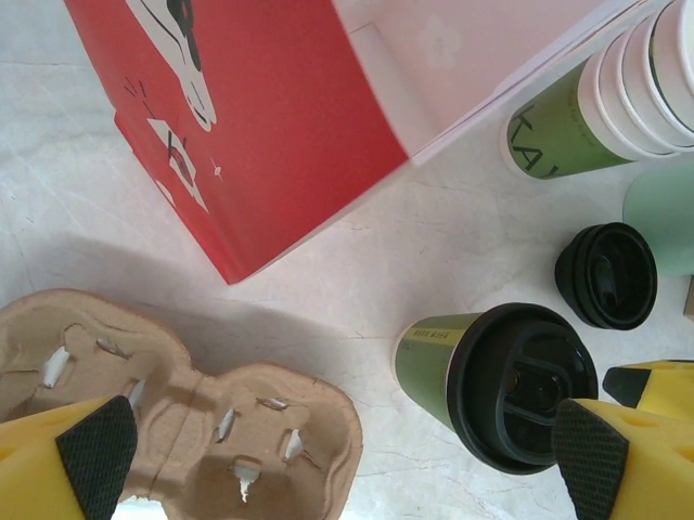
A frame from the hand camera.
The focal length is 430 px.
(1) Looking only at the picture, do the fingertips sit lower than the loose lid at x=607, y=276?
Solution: Yes.
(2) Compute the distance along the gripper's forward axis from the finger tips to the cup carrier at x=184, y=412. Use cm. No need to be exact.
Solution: 10 centimeters.
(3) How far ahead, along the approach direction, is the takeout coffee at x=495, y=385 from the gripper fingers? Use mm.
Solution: 87 millimeters.
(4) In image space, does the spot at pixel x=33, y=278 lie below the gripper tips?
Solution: No.
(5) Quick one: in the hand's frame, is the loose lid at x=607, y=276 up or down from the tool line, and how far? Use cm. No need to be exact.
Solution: 10 centimeters down.
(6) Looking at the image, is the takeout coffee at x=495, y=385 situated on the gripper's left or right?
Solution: Right.
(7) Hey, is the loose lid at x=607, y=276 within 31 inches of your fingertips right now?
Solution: Yes.
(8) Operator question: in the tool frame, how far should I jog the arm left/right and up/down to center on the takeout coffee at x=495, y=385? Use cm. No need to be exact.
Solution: 7 centimeters to the right; 7 centimeters down.
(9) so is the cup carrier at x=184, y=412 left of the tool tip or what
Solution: Yes.
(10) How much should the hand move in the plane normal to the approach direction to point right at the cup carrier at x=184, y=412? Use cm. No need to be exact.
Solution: 8 centimeters to the left; 10 centimeters down.
